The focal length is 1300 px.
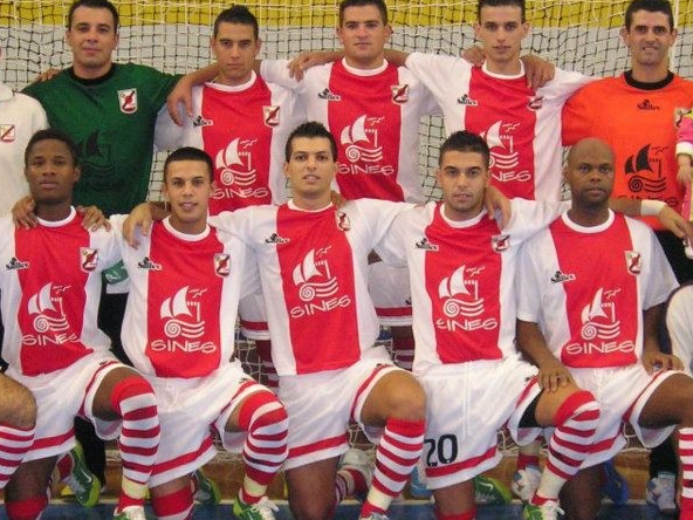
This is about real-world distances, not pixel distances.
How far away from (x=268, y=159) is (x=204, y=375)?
1122 mm

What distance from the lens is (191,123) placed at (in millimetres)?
5866

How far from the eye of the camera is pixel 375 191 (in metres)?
5.92

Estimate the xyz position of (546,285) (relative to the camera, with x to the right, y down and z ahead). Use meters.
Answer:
(0.82, 0.10, 5.36)

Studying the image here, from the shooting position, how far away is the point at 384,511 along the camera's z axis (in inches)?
202

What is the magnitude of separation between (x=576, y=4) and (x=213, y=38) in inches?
124

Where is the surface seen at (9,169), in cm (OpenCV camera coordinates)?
(-148, -40, 574)

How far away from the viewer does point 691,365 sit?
533 cm

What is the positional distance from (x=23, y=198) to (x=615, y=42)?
14.4 feet

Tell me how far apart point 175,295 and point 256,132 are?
93 cm

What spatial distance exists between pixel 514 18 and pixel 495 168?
0.67 meters

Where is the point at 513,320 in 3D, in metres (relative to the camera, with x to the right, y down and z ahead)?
(0.69, 0.25, 5.37)

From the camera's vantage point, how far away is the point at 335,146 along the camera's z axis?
5.50 meters

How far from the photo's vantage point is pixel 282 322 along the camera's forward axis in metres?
5.43

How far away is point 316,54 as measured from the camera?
597 cm

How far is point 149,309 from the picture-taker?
17.6 feet

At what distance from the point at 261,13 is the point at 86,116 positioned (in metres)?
2.68

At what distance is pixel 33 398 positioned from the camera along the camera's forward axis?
5180mm
